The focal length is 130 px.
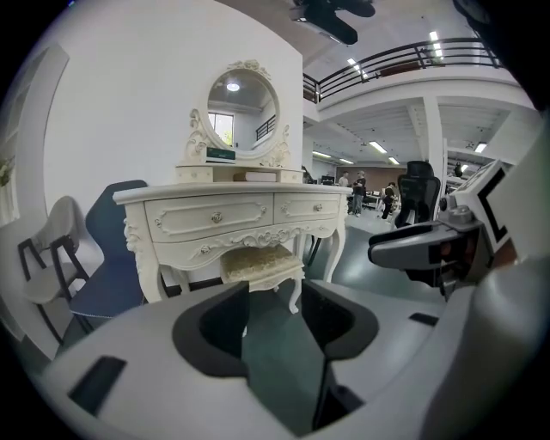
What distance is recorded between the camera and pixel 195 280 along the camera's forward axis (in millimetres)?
748

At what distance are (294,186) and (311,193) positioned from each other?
0.102 meters

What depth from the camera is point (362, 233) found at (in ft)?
6.796

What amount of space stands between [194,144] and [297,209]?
59.2 cm

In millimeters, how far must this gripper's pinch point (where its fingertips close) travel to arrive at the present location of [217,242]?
312

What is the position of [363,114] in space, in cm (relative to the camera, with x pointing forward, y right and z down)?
(193.3, 190.3, -220.4)

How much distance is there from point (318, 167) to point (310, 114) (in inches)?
91.58

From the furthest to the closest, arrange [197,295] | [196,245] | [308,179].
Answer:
[308,179]
[196,245]
[197,295]

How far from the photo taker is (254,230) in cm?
43.4

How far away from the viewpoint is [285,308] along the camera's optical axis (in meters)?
0.723

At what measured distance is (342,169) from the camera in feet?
16.244

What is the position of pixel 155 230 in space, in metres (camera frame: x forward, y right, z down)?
(0.269, -0.313, 0.031)

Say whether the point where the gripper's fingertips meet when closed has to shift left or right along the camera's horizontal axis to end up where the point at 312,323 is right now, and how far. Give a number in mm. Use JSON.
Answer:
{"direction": "right", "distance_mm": 23}

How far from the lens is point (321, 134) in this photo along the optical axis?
3190 millimetres

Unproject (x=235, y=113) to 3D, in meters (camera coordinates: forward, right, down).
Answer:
(3.735, -1.376, -3.795)

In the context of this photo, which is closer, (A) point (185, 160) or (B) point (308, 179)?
(A) point (185, 160)

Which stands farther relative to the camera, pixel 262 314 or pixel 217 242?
pixel 262 314

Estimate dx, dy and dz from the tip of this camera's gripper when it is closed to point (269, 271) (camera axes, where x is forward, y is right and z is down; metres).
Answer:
(0.393, -0.025, 0.160)

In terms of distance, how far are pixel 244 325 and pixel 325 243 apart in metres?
1.641

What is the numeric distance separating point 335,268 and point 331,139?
4016 mm

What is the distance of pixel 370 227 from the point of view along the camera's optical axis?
248.6cm

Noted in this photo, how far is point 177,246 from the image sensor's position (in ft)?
0.997

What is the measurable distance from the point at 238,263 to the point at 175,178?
456 mm

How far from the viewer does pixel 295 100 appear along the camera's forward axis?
72.9 centimetres

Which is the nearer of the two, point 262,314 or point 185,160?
point 185,160

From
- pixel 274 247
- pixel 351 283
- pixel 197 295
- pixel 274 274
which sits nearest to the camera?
pixel 197 295

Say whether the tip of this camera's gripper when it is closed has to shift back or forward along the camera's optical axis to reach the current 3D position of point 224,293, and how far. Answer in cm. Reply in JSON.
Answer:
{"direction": "back", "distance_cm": 2.4}
